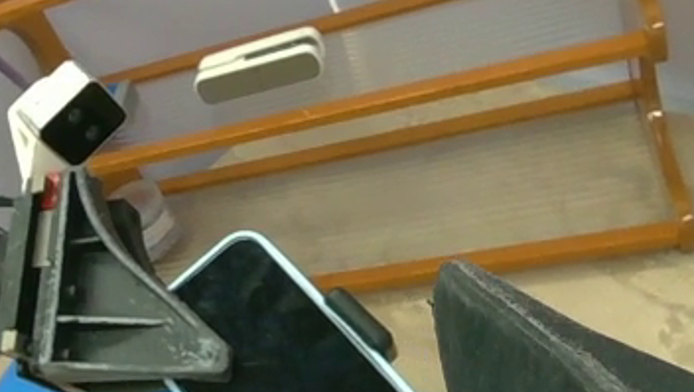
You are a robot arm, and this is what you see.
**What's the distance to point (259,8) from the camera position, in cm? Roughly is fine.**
89

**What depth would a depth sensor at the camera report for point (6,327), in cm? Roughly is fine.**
36

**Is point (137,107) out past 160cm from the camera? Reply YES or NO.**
NO

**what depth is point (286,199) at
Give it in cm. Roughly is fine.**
81

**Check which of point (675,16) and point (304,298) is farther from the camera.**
point (675,16)

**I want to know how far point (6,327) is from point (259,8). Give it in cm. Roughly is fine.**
60

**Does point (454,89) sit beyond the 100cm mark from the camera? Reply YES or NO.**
NO

